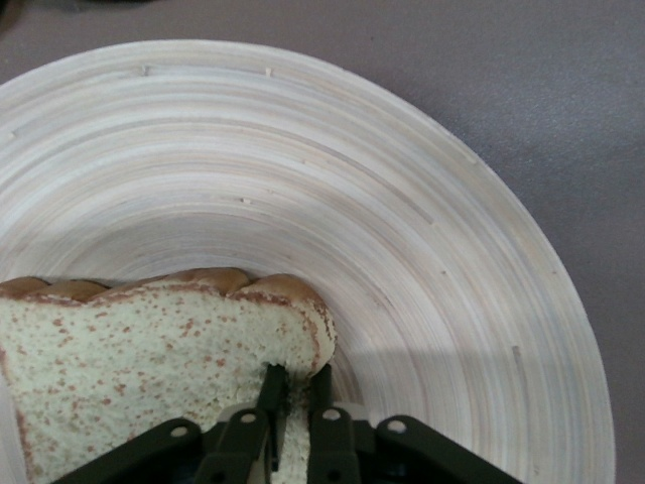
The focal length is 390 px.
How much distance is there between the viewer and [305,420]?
0.150m

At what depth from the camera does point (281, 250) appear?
159 mm

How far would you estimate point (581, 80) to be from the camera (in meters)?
0.147

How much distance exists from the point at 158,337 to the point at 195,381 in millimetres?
23

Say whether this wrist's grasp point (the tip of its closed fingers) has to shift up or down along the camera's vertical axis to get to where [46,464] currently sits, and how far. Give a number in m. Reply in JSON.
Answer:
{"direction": "down", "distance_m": 0.034}

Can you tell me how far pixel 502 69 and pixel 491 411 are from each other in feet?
0.439

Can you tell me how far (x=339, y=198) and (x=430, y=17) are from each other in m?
0.080

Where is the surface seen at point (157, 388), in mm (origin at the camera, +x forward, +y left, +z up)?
(154, 67, -58)

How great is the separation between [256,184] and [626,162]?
14.3 cm

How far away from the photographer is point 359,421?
0.403ft

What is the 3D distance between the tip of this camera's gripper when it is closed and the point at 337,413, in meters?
0.049

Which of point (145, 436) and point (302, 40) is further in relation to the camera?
point (302, 40)

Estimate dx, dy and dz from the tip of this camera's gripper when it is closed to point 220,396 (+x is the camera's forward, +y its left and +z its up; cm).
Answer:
(-1.0, 3.1, -0.1)

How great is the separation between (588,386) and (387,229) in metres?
0.092

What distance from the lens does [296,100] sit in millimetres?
134

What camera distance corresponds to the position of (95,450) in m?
0.161

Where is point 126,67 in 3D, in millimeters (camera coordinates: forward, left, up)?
(135, 69, 62)

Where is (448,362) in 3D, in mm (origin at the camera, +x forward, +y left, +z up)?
(153, -49, -47)

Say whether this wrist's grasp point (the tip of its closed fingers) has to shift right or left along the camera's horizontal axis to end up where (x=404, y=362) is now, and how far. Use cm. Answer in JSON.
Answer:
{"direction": "right", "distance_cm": 4.3}

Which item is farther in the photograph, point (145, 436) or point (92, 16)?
point (92, 16)

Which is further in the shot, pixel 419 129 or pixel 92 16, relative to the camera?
pixel 92 16

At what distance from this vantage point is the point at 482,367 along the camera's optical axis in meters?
0.149

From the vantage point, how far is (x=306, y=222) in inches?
5.98

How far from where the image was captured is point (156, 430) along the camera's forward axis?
110 mm

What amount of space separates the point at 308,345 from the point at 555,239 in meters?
0.107

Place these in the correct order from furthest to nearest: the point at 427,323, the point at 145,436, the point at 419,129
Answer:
the point at 427,323 > the point at 419,129 > the point at 145,436

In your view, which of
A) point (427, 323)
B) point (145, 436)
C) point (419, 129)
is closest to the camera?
point (145, 436)
